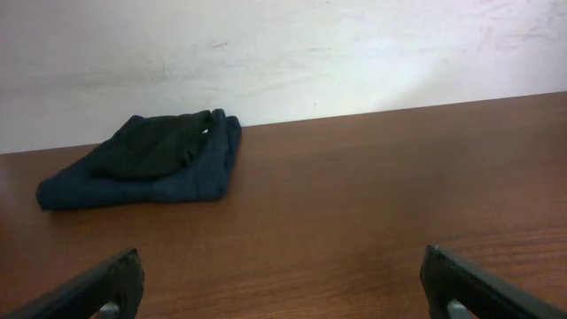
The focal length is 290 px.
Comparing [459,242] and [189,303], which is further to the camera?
[459,242]

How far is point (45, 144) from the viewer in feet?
1.97

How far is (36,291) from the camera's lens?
295 mm

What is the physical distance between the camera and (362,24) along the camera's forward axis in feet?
1.83

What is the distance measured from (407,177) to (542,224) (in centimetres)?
15.8

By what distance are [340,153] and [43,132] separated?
0.60 meters

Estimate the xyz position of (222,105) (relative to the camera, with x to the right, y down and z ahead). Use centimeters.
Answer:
(-12.9, -11.4, 60.2)

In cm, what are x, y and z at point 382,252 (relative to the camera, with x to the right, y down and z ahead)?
(10.5, 9.9, 30.9)

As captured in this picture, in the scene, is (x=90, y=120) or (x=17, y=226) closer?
(x=17, y=226)

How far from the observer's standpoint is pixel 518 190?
0.38 metres

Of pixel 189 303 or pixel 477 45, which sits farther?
pixel 477 45

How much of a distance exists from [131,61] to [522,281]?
65.7 cm

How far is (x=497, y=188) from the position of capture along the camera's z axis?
387 millimetres

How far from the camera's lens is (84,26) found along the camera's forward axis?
1.663ft

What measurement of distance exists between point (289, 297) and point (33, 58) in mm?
616

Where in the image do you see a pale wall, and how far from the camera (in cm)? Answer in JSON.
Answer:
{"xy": [337, 53], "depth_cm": 57.6}

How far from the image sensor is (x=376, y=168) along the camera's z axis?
1.471 ft

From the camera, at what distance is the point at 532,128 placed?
1.720 ft
